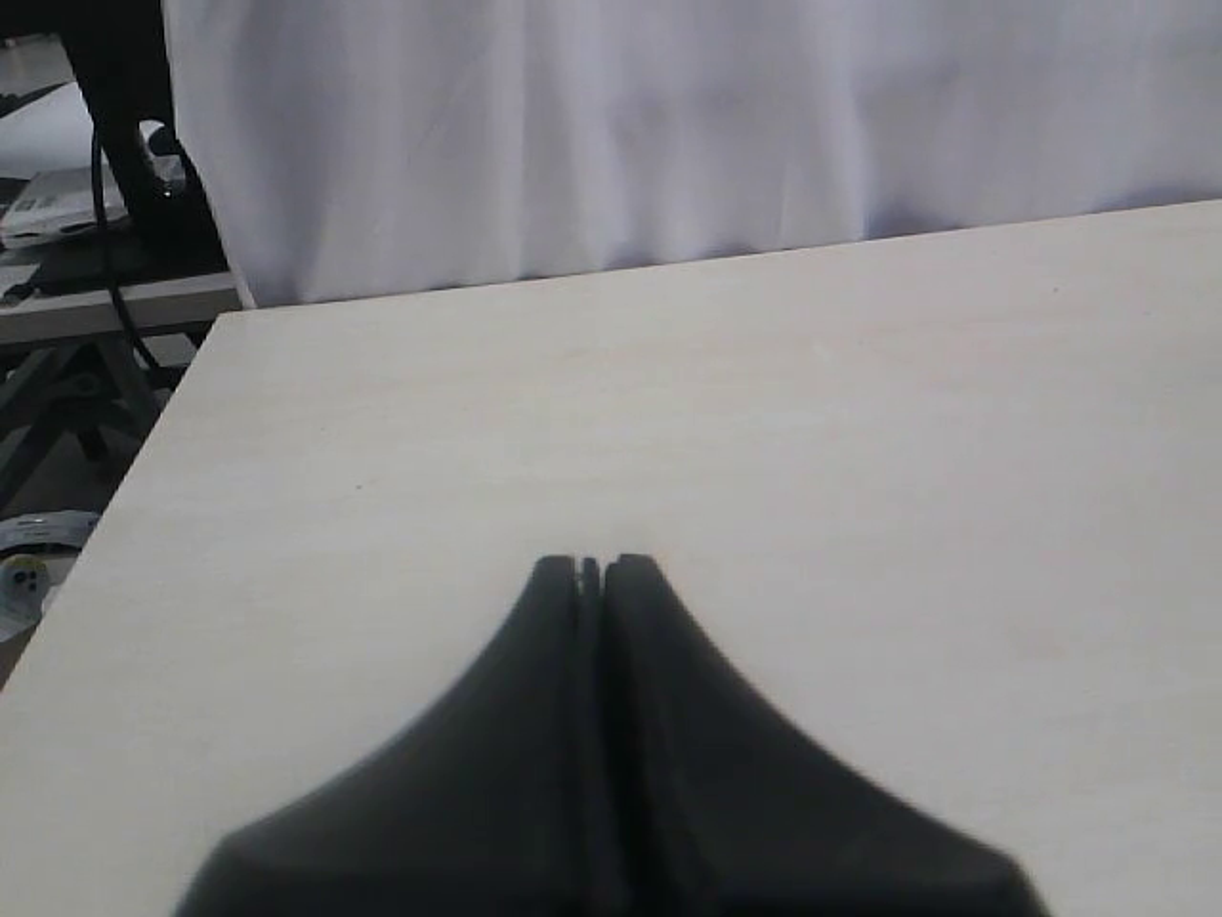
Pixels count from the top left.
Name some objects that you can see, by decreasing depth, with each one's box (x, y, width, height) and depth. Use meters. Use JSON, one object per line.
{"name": "black cable", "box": [90, 130, 72, 243], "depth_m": 0.894}
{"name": "white curtain", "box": [164, 0, 1058, 304], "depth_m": 0.641}

